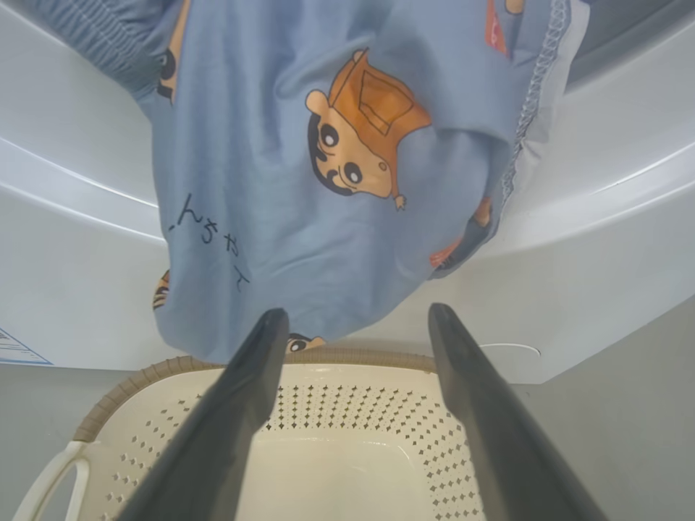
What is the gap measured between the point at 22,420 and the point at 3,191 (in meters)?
0.27

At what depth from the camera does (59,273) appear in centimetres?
19.7

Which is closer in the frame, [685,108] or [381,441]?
[685,108]

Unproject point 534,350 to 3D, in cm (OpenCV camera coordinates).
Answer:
(17.4, 8.4, 31.7)

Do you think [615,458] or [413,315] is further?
[615,458]

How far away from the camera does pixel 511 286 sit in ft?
0.74

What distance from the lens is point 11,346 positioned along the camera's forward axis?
0.28 meters

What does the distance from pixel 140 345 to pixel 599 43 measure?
32.8 centimetres

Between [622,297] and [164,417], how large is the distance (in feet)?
1.16

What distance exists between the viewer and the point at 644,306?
25.7cm

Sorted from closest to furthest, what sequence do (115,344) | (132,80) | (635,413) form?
(132,80), (115,344), (635,413)

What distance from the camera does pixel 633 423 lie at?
376 mm

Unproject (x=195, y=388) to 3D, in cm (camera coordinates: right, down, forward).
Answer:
(-11.0, 9.3, 26.4)

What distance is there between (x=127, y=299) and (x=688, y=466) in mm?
566

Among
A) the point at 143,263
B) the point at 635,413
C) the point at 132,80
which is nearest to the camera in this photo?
the point at 132,80

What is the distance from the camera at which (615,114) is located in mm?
142

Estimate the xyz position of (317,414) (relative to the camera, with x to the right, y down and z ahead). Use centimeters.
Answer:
(-2.7, 14.1, 32.5)

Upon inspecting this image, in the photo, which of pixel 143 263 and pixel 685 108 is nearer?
pixel 685 108

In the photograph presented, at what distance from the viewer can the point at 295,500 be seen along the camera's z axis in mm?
323

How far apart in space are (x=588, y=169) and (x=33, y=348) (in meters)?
0.39

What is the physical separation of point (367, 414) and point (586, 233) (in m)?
0.24

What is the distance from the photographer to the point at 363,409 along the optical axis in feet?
1.05

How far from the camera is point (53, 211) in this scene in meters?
0.17
